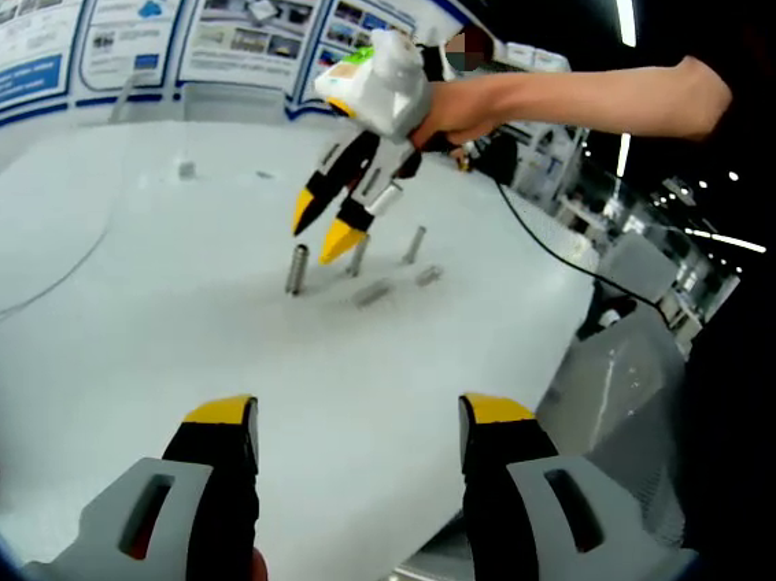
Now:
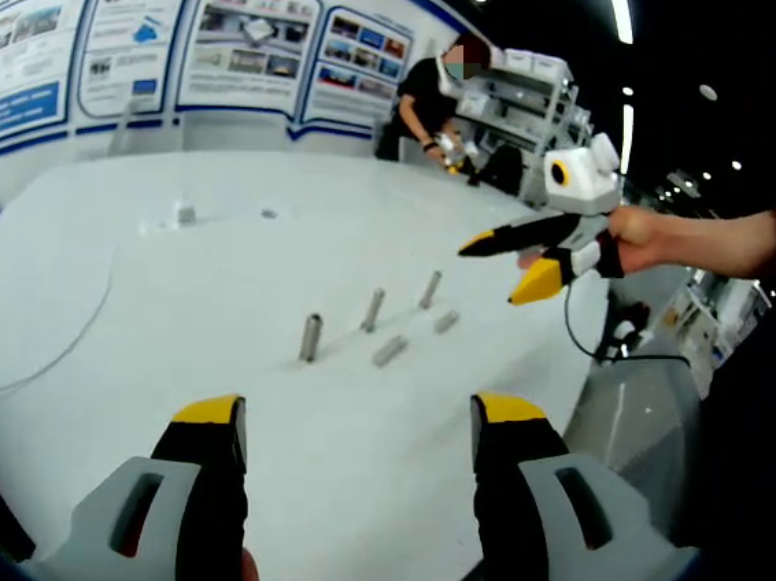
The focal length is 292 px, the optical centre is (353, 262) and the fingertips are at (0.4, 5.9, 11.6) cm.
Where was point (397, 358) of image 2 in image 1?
[379, 301]
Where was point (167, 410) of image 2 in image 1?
[154, 346]
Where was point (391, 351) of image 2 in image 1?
[373, 294]
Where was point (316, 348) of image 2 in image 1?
[301, 282]
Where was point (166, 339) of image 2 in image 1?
[158, 272]
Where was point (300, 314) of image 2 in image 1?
[289, 246]
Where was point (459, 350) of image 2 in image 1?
[441, 304]
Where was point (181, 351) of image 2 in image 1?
[172, 283]
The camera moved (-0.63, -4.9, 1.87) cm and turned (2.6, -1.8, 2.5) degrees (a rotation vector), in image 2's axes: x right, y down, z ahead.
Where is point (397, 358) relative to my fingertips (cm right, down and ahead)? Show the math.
In image 1: (379, 301)
Lens distortion: too large to triangulate
Estimated depth ≈ 31.3 cm
Right of the camera ≈ 4.9 cm
Down from the camera ≈ 10.8 cm
Offset = (right, down, depth) − fingertips = (4.9, 10.8, 31.3) − (0.4, 5.9, 11.6) = (4.5, 4.9, 19.7) cm
Between the fingers? no
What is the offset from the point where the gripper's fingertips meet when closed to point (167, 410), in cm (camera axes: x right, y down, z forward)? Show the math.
In image 1: (154, 346)
Lens distortion: too large to triangulate
Estimated depth ≈ 18.7 cm
Right of the camera ≈ -15.8 cm
Down from the camera ≈ 12.5 cm
Offset = (right, down, depth) − fingertips = (-15.8, 12.5, 18.7) − (0.4, 5.9, 11.6) = (-16.2, 6.6, 7.1) cm
Between the fingers? no
